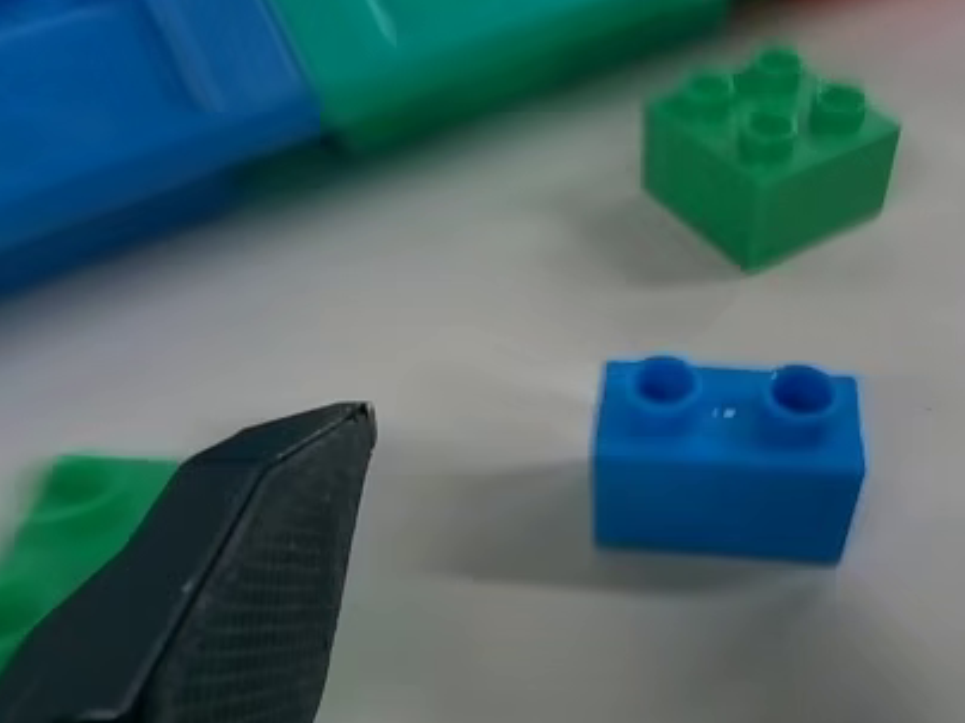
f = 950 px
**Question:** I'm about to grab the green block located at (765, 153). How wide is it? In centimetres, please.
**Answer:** Around 4.0 cm

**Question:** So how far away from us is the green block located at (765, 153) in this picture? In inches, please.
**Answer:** Around 6.0 in

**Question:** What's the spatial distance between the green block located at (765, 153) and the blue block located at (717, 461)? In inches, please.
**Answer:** Around 2.6 in

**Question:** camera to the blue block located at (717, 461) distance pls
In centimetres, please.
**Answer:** Around 10.8 cm

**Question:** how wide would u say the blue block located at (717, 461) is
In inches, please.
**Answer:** Around 1.2 in

